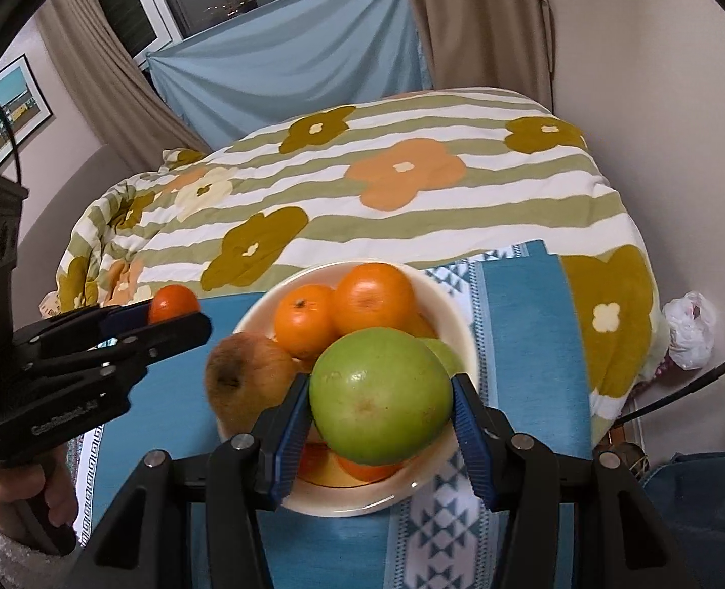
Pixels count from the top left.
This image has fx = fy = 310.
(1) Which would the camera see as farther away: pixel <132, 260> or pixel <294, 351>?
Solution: pixel <132, 260>
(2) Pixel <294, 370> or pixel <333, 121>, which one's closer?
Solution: pixel <294, 370>
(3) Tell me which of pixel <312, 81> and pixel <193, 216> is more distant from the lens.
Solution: pixel <312, 81>
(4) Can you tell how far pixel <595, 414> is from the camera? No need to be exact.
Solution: 14 inches
